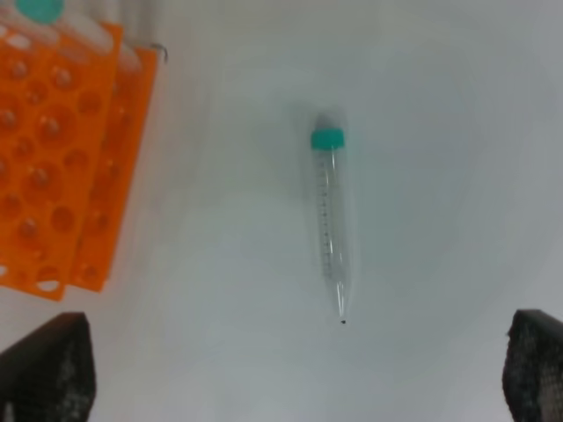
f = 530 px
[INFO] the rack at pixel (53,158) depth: 33.0 cm.
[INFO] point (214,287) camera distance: 36.3 cm.
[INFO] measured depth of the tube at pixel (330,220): 35.2 cm.
